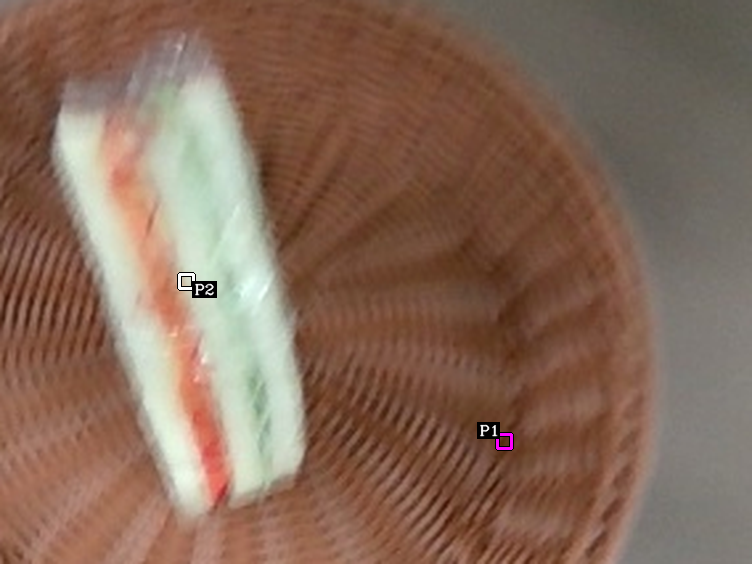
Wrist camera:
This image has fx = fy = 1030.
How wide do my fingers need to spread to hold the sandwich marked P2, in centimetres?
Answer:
5.4
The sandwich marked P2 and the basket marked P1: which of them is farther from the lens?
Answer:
basket
